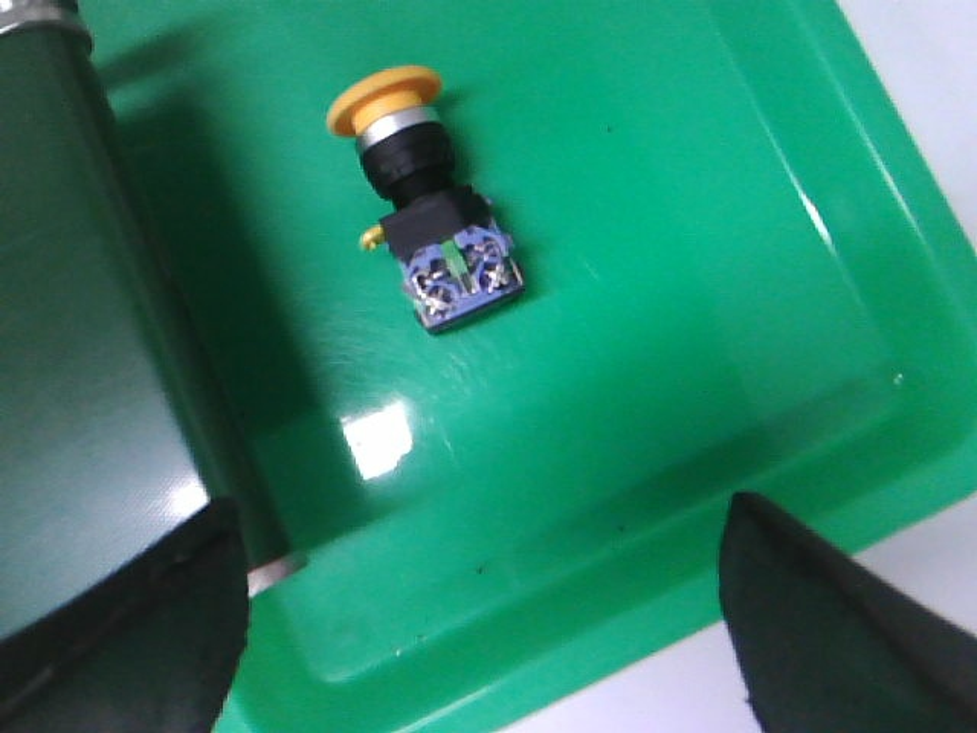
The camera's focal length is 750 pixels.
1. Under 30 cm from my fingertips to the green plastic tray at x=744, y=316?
Yes.
